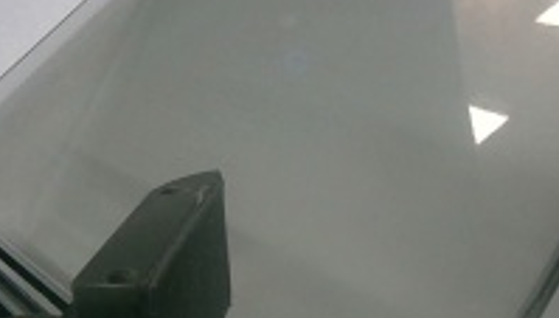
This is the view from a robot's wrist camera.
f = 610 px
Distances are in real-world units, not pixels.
- range pixel column 332, row 308 to pixel column 383, row 80: 56 mm
- depth at pixel column 237, row 285: 148 mm
- pixel column 383, row 80 depth: 147 mm
